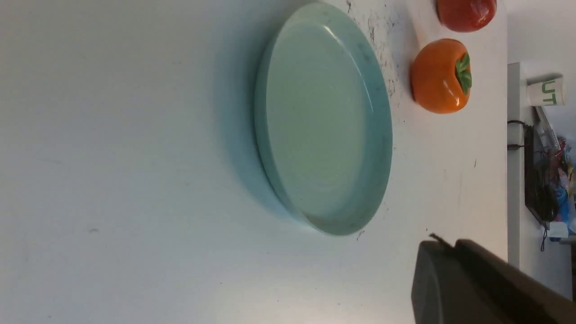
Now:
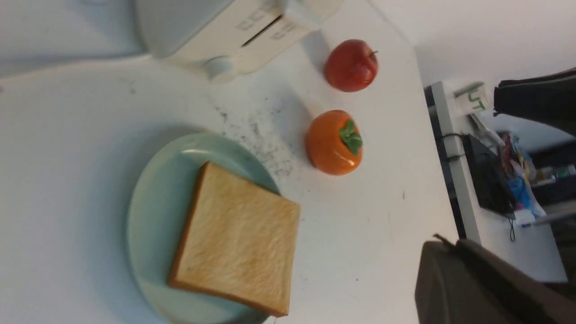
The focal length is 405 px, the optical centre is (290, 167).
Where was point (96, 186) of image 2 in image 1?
[233, 23]
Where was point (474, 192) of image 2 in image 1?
[525, 186]
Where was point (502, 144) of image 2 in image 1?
[557, 147]
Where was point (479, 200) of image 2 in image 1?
[525, 198]
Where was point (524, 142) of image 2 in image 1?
out of view
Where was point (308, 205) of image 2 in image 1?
[400, 136]
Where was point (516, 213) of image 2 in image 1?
[552, 224]
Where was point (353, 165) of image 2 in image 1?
[456, 105]
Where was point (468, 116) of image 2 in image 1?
[533, 108]
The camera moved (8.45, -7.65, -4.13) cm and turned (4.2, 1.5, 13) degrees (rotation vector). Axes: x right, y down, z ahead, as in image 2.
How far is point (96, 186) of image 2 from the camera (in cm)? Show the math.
Match in image 1: (233, 23)
Lens distortion: small
Without the rotation = (233, 23) rotated by (-4.2, -1.5, -13) degrees = (196, 72)
Shift in y = 72 - 186 = -114 px
Pixels from centre = 72 - 167 = -95 px
Depth = (focal length * move down - pixels from centre * move ahead) / shift = (405 * (-7.65) - (-95) * (-4.13)) / (-114) = (-3098.25 - 392.35) / (-114) = -3490.6 / (-114) = 30.6 cm
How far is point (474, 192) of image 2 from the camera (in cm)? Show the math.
Match in image 1: (525, 186)
Lens distortion: small
Without the rotation = (525, 186) rotated by (-4.2, -1.5, -13) degrees = (513, 164)
Shift in x = 513 - 474 = 39 px
Pixels from centre = 513 - 290 = 223 px
Depth = (focal length * move right - pixels from centre * move ahead) / shift = (405 * 8.45 - 223 * (-4.13)) / 39 = (3422.25 - (-920.99)) / 39 = 4343.24 / 39 = 111.4 cm
